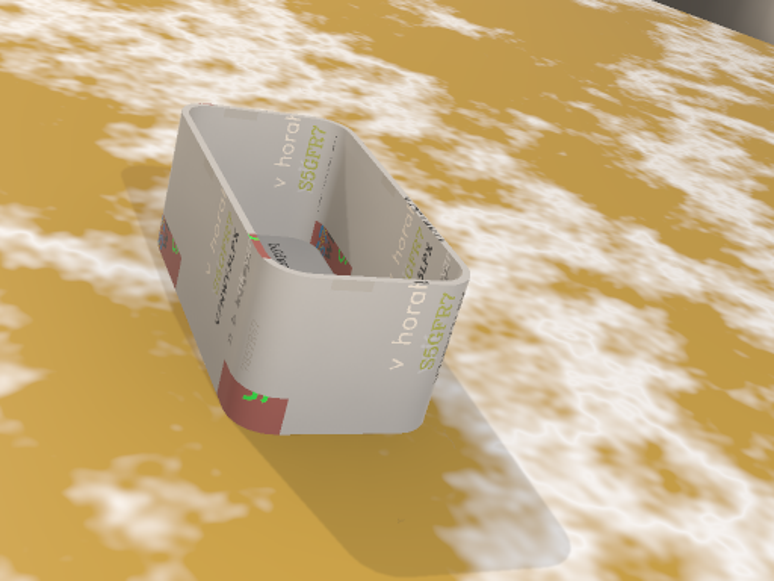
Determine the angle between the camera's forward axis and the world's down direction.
64 deg
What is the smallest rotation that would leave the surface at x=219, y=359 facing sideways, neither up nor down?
0 deg
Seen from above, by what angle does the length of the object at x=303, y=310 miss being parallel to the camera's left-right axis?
69 deg
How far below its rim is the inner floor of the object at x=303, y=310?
34 mm
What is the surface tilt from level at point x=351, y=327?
90 deg
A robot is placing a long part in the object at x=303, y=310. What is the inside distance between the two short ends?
84 mm
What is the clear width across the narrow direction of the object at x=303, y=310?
42 mm
